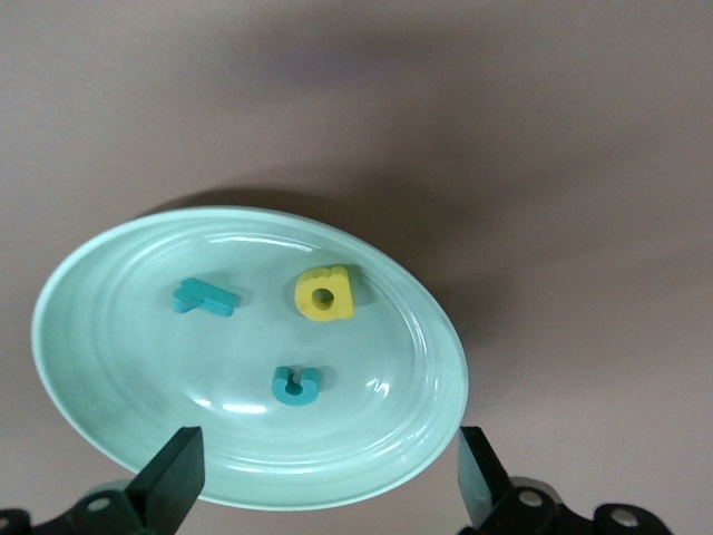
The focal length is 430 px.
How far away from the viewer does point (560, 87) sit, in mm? 152 millimeters.
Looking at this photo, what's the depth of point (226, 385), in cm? 22.5 centimeters.
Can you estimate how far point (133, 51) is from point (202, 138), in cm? 3.5 centimeters.
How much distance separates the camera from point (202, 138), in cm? 16.2 centimeters.
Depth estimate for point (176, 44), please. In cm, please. 14.5 centimeters.
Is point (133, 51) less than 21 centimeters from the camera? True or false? True.
